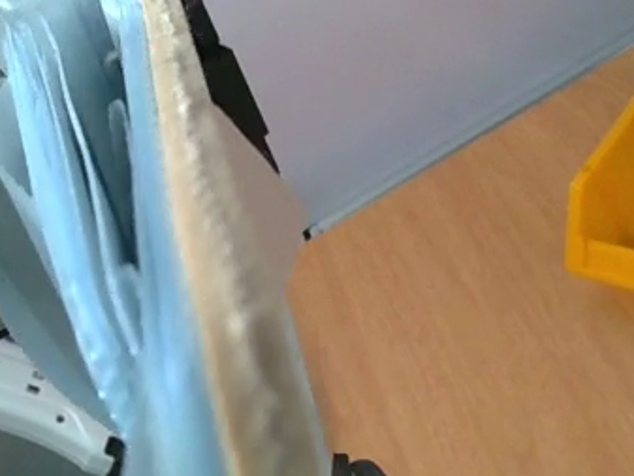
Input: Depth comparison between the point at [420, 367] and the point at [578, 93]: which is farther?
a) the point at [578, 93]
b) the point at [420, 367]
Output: a) the point at [578, 93]
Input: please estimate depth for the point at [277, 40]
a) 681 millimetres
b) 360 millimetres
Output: a) 681 millimetres
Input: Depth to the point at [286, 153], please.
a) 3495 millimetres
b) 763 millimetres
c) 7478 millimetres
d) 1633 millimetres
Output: b) 763 millimetres
